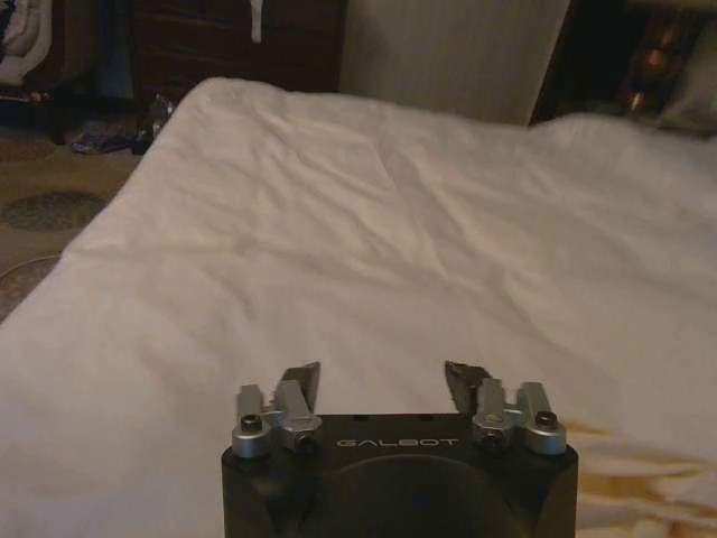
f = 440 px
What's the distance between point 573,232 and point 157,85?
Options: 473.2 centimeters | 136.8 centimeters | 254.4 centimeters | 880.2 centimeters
254.4 centimeters

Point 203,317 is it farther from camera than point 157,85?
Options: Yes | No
No

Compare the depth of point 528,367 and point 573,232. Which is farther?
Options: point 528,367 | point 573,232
point 573,232

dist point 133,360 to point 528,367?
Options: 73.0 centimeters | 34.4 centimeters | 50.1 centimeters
34.4 centimeters

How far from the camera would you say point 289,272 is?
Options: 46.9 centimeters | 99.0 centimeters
46.9 centimeters

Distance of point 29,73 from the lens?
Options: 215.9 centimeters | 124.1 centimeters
215.9 centimeters

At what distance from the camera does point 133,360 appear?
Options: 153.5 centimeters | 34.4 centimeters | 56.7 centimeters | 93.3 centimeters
34.4 centimeters

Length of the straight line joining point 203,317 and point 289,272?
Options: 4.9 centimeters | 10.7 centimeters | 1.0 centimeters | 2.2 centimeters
10.7 centimeters

